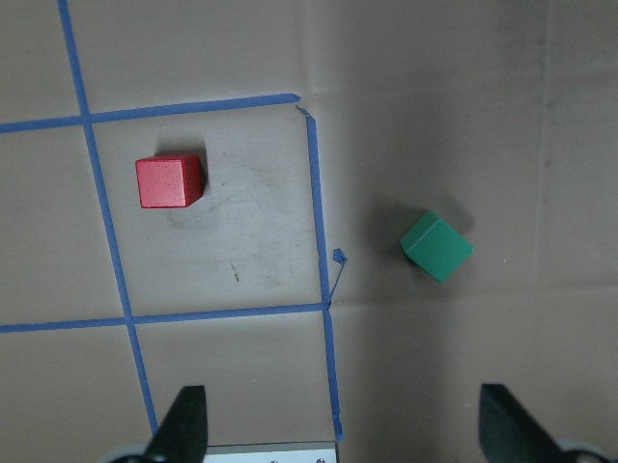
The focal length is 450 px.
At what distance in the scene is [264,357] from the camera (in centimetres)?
53.5

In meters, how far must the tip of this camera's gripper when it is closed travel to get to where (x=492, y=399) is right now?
0.050

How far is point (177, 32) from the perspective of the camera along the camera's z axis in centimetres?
42.8

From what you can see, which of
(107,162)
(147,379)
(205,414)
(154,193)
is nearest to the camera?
(205,414)

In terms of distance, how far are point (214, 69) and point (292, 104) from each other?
82 millimetres

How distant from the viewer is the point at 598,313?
543 mm

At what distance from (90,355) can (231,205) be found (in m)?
0.245

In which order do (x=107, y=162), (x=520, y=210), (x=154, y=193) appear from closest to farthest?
(x=154, y=193), (x=107, y=162), (x=520, y=210)

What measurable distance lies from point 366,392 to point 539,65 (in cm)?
41.7

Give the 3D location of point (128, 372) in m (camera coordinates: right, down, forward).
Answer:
(-0.216, 0.165, 0.530)

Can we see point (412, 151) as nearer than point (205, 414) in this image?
No

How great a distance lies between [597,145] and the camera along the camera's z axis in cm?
48.3

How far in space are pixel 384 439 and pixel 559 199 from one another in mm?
364

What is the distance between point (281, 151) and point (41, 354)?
0.364 metres

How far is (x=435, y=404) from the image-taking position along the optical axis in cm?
56.9

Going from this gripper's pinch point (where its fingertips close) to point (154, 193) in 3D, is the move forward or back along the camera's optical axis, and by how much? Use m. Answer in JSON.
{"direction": "forward", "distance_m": 0.259}

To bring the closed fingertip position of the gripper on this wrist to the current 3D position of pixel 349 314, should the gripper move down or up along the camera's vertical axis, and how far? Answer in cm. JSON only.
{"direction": "down", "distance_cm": 3.8}

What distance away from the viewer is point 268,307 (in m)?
0.515

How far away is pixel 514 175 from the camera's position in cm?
48.8

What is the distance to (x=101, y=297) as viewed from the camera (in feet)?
1.643

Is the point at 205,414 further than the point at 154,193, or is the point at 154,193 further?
the point at 154,193

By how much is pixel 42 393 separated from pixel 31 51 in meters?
0.383

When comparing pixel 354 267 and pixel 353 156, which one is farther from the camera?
pixel 354 267

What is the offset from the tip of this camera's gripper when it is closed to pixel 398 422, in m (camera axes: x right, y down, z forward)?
(0.099, 0.186, 0.413)

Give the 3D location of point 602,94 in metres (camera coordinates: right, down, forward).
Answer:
(0.305, -0.146, 0.468)

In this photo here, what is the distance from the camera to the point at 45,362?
0.519 metres

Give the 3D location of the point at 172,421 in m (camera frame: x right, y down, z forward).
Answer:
(-0.038, 0.051, 0.122)
